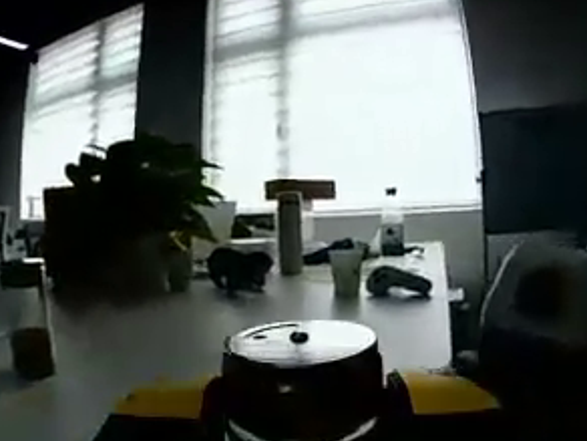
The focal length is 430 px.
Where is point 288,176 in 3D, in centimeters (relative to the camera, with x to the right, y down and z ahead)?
(-3.1, -26.7, 255.3)

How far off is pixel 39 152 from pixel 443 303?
3.969 metres

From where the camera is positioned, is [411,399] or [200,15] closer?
[411,399]

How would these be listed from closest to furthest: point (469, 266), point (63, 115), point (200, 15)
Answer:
point (469, 266) < point (200, 15) < point (63, 115)

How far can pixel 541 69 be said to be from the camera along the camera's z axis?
6.176 feet

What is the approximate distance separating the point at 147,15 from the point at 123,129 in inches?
36.59

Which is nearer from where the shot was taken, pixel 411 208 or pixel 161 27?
pixel 411 208

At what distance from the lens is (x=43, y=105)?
349.3cm

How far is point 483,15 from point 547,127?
79.6 centimetres

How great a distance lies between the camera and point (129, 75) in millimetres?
3037

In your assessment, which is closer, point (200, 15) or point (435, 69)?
point (435, 69)

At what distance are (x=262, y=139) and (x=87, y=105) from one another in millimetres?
1748

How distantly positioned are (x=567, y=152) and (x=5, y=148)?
4810 millimetres

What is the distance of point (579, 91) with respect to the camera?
5.907 feet

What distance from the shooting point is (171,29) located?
2.813 metres

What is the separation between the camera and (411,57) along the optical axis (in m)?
2.248

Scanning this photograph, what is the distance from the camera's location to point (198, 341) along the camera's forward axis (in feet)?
1.774

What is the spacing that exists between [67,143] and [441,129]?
303.9 cm

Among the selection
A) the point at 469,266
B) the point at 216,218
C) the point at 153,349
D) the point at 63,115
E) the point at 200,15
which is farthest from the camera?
the point at 63,115

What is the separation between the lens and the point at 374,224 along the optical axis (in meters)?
2.310

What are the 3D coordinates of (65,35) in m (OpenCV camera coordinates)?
(-2.178, -1.693, 3.296)

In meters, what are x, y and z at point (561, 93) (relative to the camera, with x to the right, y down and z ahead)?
(1.424, -0.652, 1.847)

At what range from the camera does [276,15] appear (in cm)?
257.5
